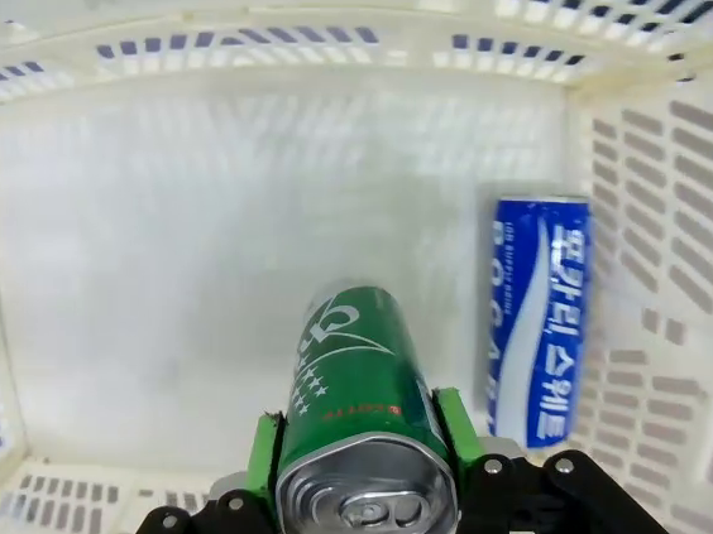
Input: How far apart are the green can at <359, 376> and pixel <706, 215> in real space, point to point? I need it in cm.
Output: 14.6cm
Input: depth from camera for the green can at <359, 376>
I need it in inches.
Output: 5.1in
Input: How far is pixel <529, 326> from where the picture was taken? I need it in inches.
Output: 8.4in
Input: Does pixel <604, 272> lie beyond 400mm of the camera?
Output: no
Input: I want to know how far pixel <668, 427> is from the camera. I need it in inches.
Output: 6.2in
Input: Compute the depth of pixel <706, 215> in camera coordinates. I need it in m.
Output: 0.141m
